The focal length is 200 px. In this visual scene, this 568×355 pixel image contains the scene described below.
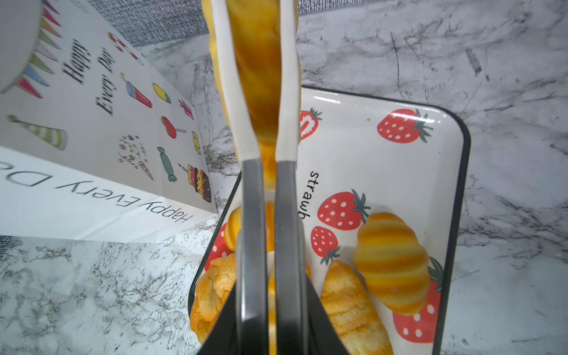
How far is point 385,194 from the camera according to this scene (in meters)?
0.251

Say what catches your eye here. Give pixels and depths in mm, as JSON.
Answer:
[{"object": "strawberry-printed tray", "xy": [430, 160], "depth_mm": 250}]

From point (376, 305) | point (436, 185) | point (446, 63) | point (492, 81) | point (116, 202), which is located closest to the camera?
point (116, 202)

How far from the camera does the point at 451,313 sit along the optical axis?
20.2cm

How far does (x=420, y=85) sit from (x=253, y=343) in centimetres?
35.7

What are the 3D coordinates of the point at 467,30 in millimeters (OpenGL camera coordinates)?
(291, 198, -299)

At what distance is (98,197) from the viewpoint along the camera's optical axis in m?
0.168

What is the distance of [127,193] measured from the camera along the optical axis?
0.588 feet

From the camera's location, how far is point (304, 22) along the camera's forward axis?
394mm

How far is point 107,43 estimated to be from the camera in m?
0.224

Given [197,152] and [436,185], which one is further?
[197,152]

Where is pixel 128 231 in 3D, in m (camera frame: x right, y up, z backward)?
(-0.177, -0.069, -0.239)

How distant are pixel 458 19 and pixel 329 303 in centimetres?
43.1

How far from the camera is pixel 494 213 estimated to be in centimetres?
21.9

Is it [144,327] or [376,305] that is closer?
[376,305]

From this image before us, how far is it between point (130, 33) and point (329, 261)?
664 mm

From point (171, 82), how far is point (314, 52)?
0.311 meters

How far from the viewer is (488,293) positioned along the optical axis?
0.655ft
